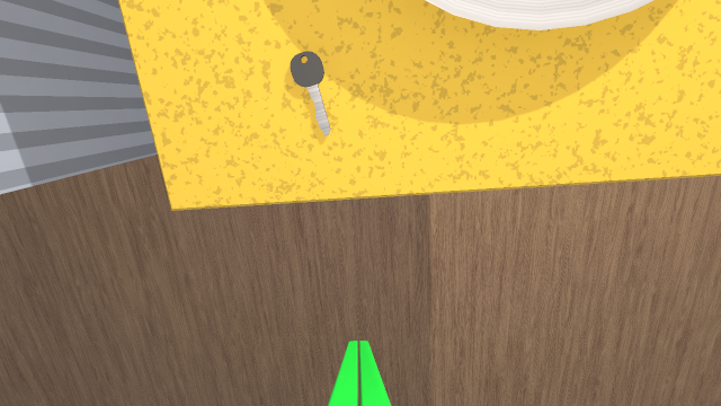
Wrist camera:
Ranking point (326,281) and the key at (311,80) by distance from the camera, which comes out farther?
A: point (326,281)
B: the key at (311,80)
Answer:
A: point (326,281)
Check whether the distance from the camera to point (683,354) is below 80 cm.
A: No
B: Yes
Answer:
A: No
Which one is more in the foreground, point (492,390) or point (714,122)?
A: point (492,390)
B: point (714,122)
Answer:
B: point (714,122)
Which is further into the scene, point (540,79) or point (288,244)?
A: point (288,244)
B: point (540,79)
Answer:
A: point (288,244)
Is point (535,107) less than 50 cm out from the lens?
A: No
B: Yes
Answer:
B: Yes
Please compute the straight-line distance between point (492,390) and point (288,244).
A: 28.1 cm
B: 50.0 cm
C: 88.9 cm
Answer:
C: 88.9 cm
